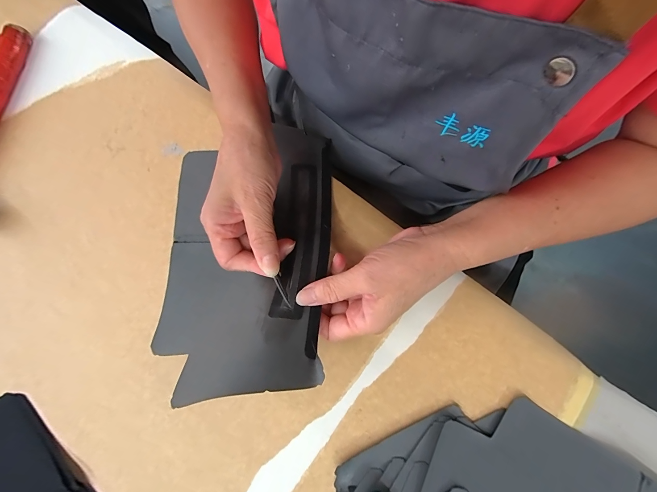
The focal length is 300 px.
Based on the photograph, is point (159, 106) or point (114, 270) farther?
point (159, 106)

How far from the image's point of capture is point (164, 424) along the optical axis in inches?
10.49

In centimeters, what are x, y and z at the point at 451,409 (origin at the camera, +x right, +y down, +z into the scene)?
(11.1, 14.9, 26.8)

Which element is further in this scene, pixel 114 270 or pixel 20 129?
pixel 20 129

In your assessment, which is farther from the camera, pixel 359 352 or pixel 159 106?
pixel 159 106

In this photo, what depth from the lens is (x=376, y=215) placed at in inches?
12.33

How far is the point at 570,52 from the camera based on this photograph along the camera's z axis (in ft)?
0.491

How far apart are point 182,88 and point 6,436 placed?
15.01 inches

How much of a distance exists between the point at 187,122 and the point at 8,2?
30.0 centimetres

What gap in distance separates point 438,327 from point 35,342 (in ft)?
1.257

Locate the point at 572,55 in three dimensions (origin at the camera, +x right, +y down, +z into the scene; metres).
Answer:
(0.124, -0.097, 0.150)

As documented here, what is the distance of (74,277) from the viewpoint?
0.963ft

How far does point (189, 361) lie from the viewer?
0.246 m

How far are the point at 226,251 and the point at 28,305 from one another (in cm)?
21.5

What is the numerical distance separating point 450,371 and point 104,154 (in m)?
0.428

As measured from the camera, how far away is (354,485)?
0.252m

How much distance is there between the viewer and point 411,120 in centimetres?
23.3

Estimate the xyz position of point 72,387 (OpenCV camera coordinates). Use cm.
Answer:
(-23.6, 13.1, 27.4)

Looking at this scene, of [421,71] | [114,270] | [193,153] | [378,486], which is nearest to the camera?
[421,71]

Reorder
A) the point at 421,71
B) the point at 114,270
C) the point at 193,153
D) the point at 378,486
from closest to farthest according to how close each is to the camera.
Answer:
the point at 421,71, the point at 378,486, the point at 114,270, the point at 193,153

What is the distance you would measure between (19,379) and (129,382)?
0.102 metres

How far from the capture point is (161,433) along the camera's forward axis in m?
0.264

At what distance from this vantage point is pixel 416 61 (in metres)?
0.180
